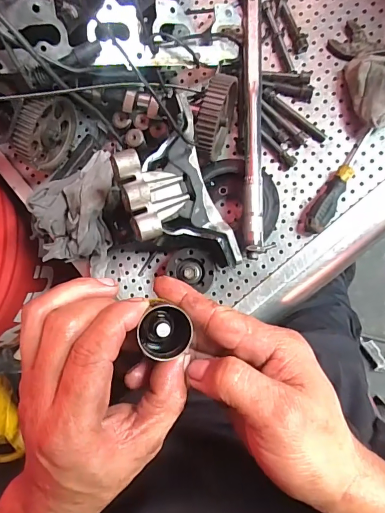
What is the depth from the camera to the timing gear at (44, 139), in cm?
59.0
